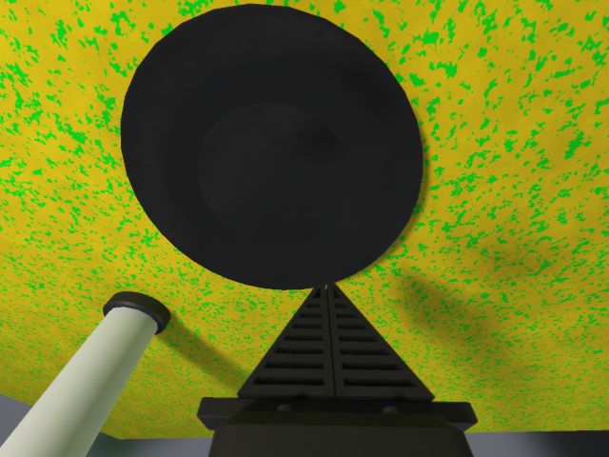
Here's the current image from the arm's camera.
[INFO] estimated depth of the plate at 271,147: 8 inches
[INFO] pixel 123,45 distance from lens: 7 inches
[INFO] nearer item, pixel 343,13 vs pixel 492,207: pixel 343,13
